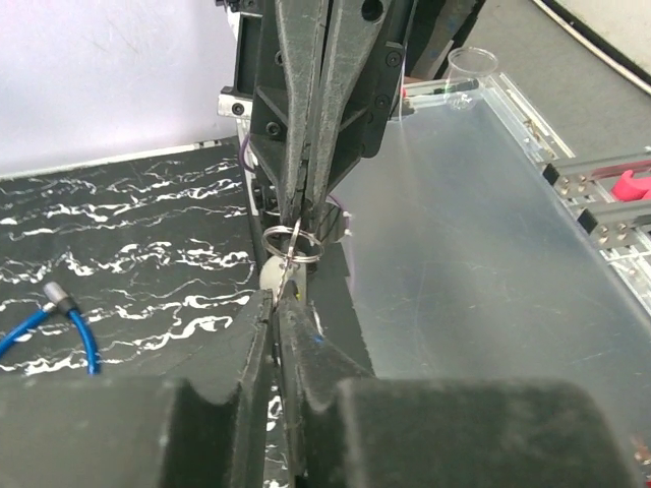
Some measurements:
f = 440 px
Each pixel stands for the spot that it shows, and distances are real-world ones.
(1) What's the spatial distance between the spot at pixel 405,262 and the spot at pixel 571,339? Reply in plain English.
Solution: Close to 23.5 centimeters.
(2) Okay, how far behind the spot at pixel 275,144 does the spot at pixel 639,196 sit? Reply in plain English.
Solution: 57.9 centimeters farther.
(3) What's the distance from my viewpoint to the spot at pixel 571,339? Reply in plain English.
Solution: I'd say 60.9 centimeters.
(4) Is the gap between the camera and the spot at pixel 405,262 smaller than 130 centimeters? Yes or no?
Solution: Yes
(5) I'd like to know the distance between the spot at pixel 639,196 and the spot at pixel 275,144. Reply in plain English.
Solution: I'd say 78.8 centimeters.
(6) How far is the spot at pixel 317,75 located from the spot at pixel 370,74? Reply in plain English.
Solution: Roughly 4.1 centimeters.
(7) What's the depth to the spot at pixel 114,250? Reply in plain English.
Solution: 66.4 centimeters, roughly.
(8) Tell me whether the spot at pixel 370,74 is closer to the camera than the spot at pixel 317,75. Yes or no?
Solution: No
